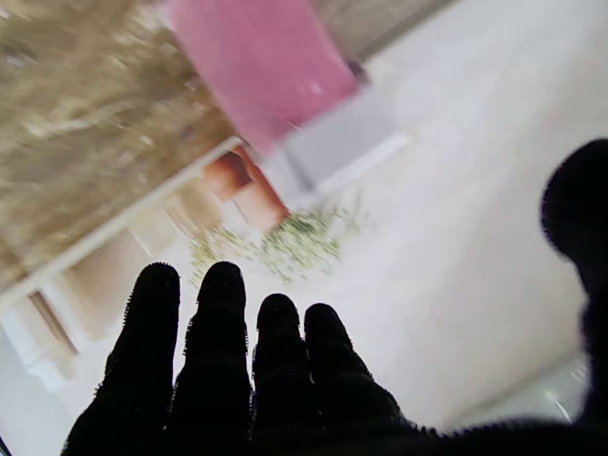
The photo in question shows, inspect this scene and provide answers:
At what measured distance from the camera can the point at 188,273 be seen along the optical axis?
0.628 m

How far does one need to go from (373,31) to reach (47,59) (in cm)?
40.1

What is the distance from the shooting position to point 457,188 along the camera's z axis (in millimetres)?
638

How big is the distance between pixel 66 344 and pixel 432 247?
2.298 feet

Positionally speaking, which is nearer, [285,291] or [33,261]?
[33,261]

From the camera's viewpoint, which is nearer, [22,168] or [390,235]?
[22,168]

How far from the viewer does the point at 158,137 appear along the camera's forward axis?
0.354 metres

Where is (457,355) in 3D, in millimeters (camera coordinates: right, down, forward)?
(282, 235, 648)

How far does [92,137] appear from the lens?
275 millimetres

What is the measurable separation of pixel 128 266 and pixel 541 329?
29.88 inches

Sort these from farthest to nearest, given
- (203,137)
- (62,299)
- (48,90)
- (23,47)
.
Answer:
1. (62,299)
2. (203,137)
3. (48,90)
4. (23,47)

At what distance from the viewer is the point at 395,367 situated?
65.1cm

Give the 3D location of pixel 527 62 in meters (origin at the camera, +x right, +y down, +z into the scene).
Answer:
(0.397, -0.294, 0.624)

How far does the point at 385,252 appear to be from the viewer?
64.3cm

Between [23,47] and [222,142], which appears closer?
[23,47]

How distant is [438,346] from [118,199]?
59.3cm

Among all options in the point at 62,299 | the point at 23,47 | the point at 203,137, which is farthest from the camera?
the point at 62,299

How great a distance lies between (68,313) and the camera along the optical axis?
2.032ft

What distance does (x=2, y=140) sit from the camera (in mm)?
212

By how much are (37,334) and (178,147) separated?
496 millimetres

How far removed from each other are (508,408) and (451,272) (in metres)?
0.270

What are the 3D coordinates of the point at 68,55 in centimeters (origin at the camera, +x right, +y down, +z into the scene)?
(-12.8, -9.4, 18.2)

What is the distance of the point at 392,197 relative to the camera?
2.092ft
